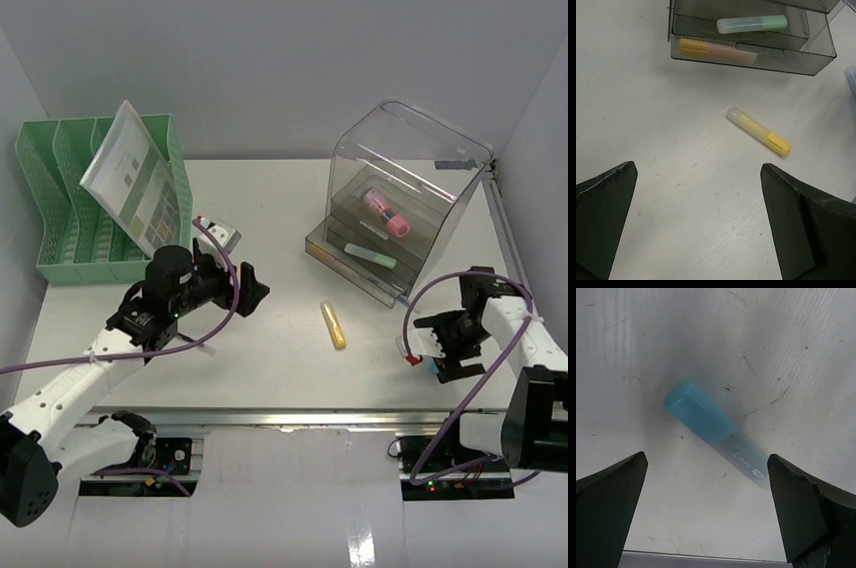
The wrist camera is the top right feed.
Q1. How far does the green highlighter at (752, 23) lie from the point of view of this shot, in mm? Number only.
A1. 362

Q2. How far off is the yellow highlighter at (758, 130) from the hand's fingertips, in mm? Number only.
A2. 243

Q3. What's the left-right separation from the fingertips to the green highlighter at (752, 23), in mm?
A3. 77 to the right

